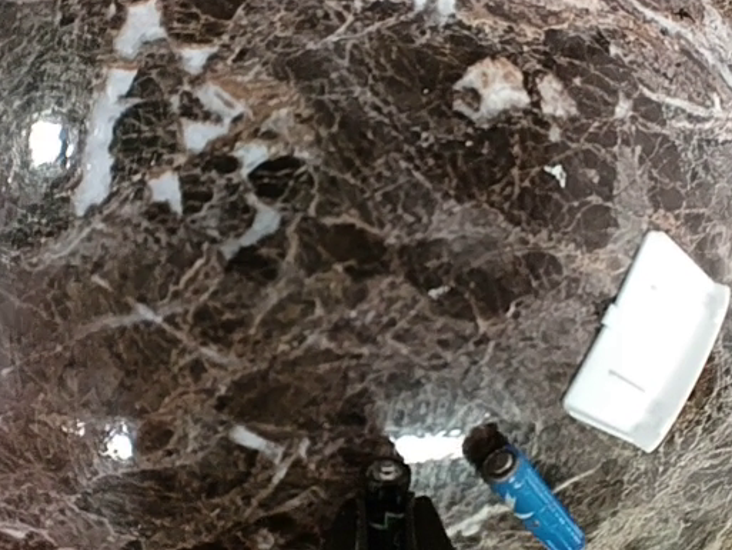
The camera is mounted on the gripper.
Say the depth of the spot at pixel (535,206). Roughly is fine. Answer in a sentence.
In this image, the depth of the spot at pixel (535,206) is roughly 4 inches.

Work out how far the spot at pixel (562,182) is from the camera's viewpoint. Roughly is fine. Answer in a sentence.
The distance from the camera to the spot at pixel (562,182) comes out to 4 inches.

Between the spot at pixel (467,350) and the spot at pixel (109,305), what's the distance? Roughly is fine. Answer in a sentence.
Between the spot at pixel (467,350) and the spot at pixel (109,305), the distance is 3 inches.

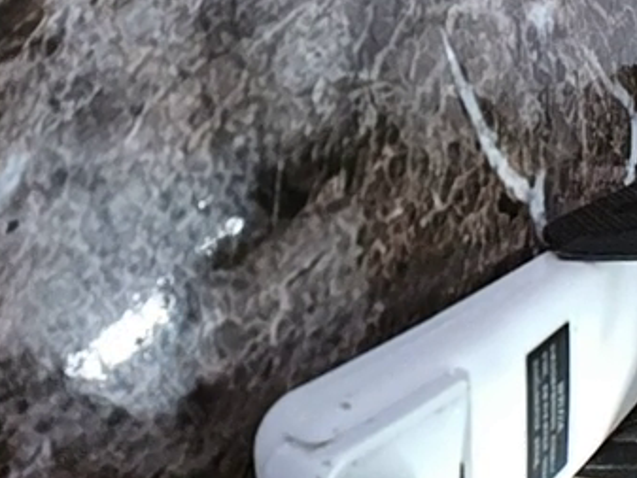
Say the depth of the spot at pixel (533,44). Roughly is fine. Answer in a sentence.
In this image, the depth of the spot at pixel (533,44) is roughly 5 inches.

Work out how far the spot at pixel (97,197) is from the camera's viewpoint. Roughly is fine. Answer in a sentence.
The distance from the camera to the spot at pixel (97,197) comes out to 3 inches.

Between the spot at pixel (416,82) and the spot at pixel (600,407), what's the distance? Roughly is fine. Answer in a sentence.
Between the spot at pixel (416,82) and the spot at pixel (600,407), the distance is 3 inches.

